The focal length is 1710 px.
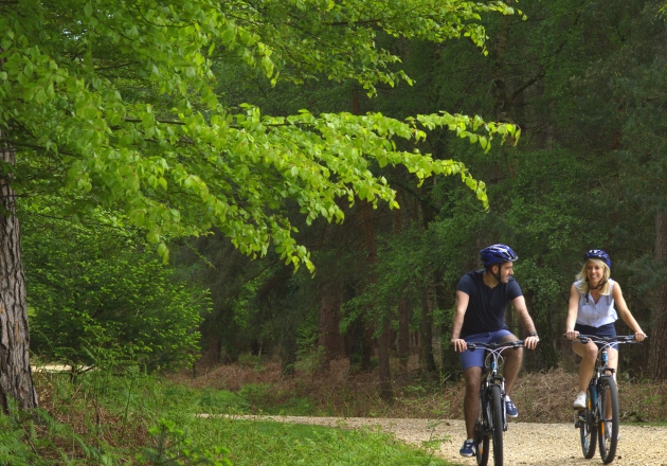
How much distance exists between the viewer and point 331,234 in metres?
53.3

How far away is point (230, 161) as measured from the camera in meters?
16.0

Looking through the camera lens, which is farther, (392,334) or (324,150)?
(392,334)

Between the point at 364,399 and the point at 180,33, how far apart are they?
32.9 metres

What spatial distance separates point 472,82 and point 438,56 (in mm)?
1216

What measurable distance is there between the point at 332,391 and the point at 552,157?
1538cm

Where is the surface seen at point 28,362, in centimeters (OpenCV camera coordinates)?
(-264, 112, 1482)

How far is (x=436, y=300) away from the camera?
4666 centimetres

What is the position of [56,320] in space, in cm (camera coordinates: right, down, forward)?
(-466, 147, 2883)

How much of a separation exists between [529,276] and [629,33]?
7.08 m

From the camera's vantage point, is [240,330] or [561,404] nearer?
[561,404]

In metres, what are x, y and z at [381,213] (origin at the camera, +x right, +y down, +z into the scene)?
(1.47, -0.60, 52.41)

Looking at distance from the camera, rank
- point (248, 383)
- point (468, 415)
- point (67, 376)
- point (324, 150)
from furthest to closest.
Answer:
point (248, 383), point (67, 376), point (468, 415), point (324, 150)

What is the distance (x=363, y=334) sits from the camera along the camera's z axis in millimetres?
58312

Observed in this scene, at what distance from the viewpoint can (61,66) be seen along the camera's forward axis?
38.4ft

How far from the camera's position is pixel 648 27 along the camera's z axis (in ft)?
115

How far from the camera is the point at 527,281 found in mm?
34031

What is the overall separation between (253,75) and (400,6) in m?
6.71

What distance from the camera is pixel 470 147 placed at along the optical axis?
3747cm

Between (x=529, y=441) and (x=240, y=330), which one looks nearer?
(x=529, y=441)

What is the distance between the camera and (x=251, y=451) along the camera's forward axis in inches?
588

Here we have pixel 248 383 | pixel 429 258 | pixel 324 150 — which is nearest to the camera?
pixel 324 150

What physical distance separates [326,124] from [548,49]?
27.3 meters
